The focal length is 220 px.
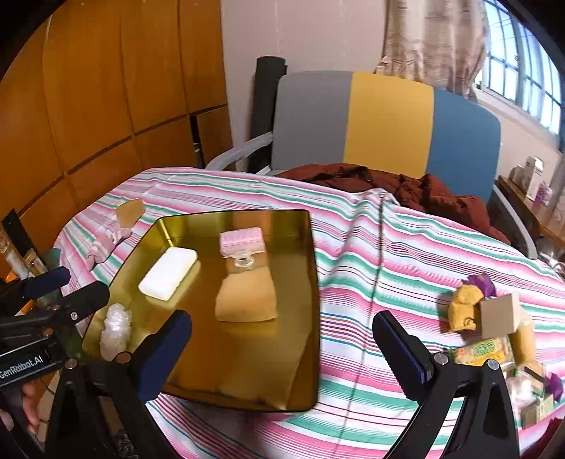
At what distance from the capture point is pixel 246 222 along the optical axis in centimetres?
36.1

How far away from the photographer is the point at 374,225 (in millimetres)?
384

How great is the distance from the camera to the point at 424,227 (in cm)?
37.6

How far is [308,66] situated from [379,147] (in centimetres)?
66.8

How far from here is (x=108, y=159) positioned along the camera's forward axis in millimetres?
688

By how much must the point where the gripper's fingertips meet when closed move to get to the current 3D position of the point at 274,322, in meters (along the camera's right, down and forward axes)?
(-0.009, 0.055, 0.125)

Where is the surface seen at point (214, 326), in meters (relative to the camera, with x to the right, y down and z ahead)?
(-0.083, 0.100, 0.252)

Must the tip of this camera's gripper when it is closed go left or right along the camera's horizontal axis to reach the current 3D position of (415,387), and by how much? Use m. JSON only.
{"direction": "right", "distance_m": 0.050}

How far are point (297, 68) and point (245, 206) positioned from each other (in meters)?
1.084

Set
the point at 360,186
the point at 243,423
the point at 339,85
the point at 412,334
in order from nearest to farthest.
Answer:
the point at 243,423, the point at 412,334, the point at 360,186, the point at 339,85

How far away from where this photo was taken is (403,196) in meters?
0.680

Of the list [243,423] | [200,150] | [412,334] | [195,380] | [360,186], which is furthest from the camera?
[200,150]

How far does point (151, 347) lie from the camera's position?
0.226 ft

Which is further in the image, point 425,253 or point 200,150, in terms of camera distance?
point 200,150

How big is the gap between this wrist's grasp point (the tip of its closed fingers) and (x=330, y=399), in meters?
0.134

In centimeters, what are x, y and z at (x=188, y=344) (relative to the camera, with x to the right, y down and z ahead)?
(-11.4, 11.9, 23.2)

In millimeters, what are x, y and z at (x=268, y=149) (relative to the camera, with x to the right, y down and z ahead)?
(-75, -561, 1151)

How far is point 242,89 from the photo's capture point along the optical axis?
119.3cm

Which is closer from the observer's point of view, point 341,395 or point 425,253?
point 341,395

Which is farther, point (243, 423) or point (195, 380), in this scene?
point (195, 380)

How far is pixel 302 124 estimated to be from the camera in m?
0.933

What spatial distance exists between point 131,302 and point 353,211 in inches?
17.80

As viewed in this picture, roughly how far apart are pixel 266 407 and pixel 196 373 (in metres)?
0.088

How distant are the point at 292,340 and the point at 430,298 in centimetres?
21.5

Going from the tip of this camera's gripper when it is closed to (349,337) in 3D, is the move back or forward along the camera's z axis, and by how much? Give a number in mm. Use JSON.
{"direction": "forward", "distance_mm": 93}

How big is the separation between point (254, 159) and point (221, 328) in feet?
3.878

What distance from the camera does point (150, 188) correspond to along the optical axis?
606 mm
